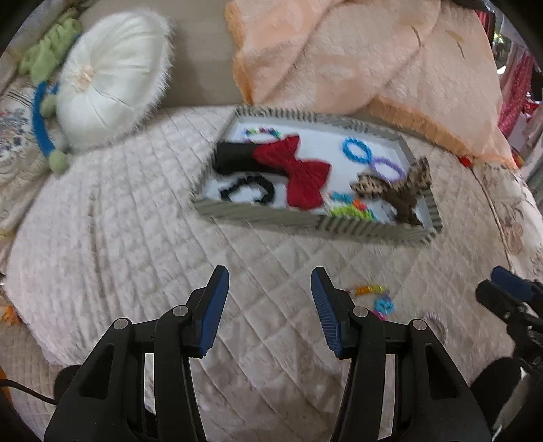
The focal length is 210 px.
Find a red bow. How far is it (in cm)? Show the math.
Pixel: (308, 177)
Edge pixels: (277, 141), (323, 203)
Span in the image = √((323 - 277)² + (203 - 141)²) = 77 px
Actual span ≈ 10.2 cm
Distance = focal length · actual span / span in the image = 210 · 10.2 / 77 = 27.8 cm
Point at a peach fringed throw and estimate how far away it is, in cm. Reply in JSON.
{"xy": [304, 65], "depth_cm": 35.2}
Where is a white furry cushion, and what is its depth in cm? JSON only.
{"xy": [121, 77], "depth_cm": 27.2}
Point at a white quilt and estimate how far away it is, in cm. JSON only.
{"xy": [112, 240], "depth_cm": 23.0}
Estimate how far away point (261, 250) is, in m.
0.232
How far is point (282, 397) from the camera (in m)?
0.143
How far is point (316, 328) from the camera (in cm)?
18.2
